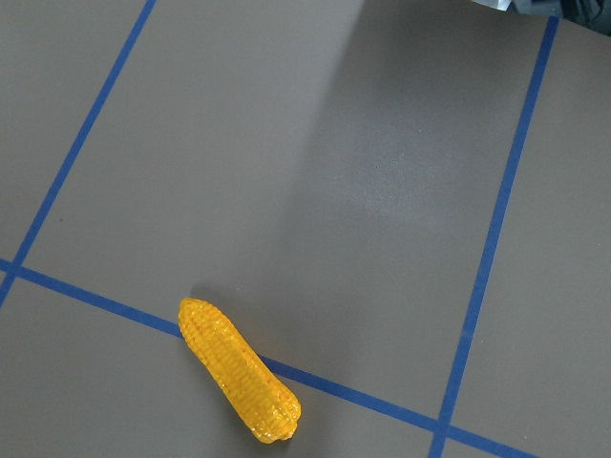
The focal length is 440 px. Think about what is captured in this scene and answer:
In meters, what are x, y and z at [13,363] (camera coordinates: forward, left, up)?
(0.383, 0.255, -0.119)

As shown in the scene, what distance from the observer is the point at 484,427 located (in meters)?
0.35

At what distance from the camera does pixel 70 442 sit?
0.37 meters

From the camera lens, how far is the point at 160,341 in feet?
1.25

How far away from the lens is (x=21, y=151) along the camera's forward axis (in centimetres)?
42.9

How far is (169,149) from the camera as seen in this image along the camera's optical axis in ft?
1.38

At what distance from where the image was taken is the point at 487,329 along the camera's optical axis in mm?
370

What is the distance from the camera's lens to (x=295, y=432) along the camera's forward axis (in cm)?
36.1

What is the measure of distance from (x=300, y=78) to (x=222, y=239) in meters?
0.17

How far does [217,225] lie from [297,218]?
7.4 centimetres

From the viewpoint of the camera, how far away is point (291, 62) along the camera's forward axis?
0.44 meters

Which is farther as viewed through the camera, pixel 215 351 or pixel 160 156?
pixel 160 156

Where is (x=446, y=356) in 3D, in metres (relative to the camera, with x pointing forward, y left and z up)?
(0.367, -0.117, -0.108)

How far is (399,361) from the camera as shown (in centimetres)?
36.8

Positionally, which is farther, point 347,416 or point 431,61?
point 431,61

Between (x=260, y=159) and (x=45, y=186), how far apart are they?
20.7 centimetres

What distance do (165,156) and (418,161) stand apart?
238mm

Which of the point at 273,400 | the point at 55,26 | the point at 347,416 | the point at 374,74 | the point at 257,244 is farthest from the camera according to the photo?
the point at 55,26

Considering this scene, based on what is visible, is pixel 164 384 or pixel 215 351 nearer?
pixel 215 351

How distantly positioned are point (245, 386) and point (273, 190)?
0.17 metres

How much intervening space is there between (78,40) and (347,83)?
28.3cm

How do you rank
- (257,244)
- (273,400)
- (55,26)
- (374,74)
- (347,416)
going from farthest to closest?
(55,26)
(374,74)
(257,244)
(347,416)
(273,400)

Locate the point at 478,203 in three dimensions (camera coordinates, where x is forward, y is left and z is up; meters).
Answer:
(0.394, -0.155, 0.021)
